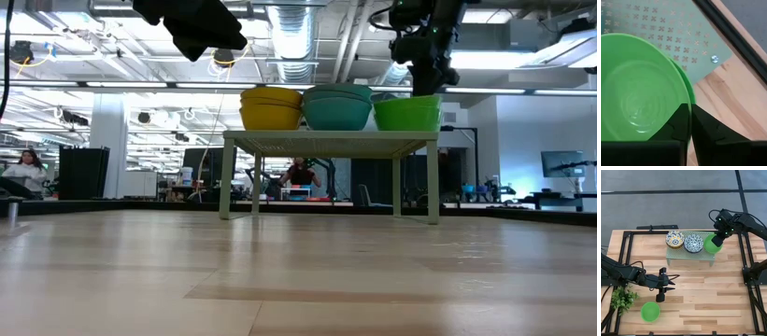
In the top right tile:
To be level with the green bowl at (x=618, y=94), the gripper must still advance 1.3 inches.
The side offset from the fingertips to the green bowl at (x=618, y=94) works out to 2.5 inches to the left.
